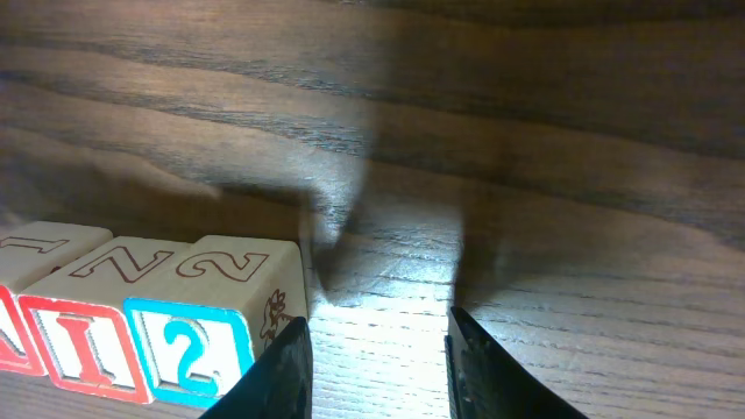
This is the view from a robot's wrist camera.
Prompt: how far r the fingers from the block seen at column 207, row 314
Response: Looks like 3.9 cm.

